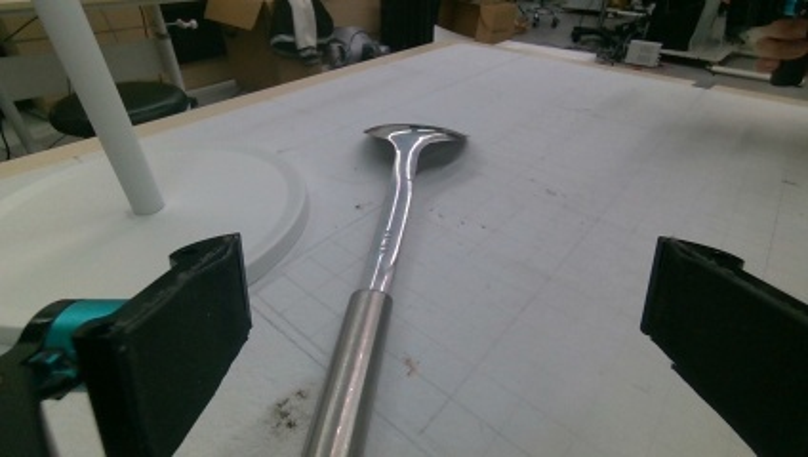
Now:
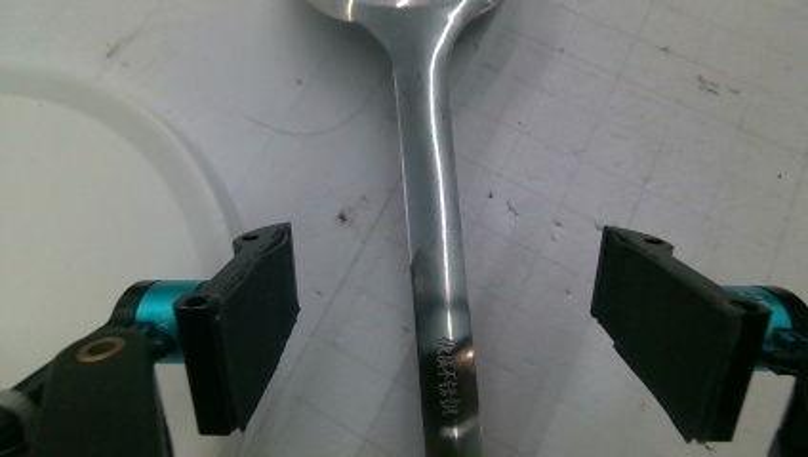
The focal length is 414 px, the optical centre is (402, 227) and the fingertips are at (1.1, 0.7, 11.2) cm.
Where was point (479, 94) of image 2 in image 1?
[438, 181]
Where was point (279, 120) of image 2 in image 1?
[341, 177]
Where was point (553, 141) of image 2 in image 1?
[468, 199]
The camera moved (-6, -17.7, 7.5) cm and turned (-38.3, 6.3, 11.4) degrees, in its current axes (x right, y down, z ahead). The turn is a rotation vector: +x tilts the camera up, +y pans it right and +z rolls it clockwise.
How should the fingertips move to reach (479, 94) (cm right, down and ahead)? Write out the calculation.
Match in image 1: (438, 181)
Lens distortion: small
With the camera's turn undone = (438, 181) rotated by (38.3, -6.3, -11.4) degrees = (346, -184)
Parallax in y = -184 − 94 = -278 px
Pixels from centre = -184 − 227 = -411 px
Depth = (focal length × move down − pixels from centre × move ahead) ÷ parallax = (414 × (-17.7) − (-411) × 7.5) ÷ (-278) = (-7327.8 − (-3082.5)) ÷ (-278) = -4245.3 ÷ (-278) = 15.3 cm
Right of the camera = (x − centre x) × depth ÷ focal length = (479 − 402) × 15.3 ÷ 414 = 2.8 cm
Down from the camera = (y − centre y) × depth ÷ focal length = (94 − 227) × 15.3 ÷ 414 = -4.9 cm
Offset = (right, down, depth) − fingertips = (2.8, -4.9, 15.3) − (1.1, 0.7, 11.2) = (1.7, -5.6, 4.1) cm
Between the fingers? no
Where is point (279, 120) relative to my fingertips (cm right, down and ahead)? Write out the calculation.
Match in image 1: (341, 177)
Lens distortion: small
With the camera's turn undone = (341, 177) rotated by (38.3, -6.3, -11.4) degrees = (209, -166)
Parallax in y = -166 − 120 = -286 px
Pixels from centre = -166 − 227 = -393 px
Depth = (focal length × move down − pixels from centre × move ahead) ÷ parallax = (414 × (-17.7) − (-393) × 7.5) ÷ (-286) = (-7327.8 − (-2947.5)) ÷ (-286) = -4380.3 ÷ (-286) = 15.3 cm
Right of the camera = (x − centre x) × depth ÷ focal length = (279 − 402) × 15.3 ÷ 414 = -4.5 cm
Down from the camera = (y − centre y) × depth ÷ focal length = (120 − 227) × 15.3 ÷ 414 = -4.0 cm
Offset = (right, down, depth) − fingertips = (-4.5, -4.0, 15.3) − (1.1, 0.7, 11.2) = (-5.6, -4.7, 4.1) cm
Between the fingers? no
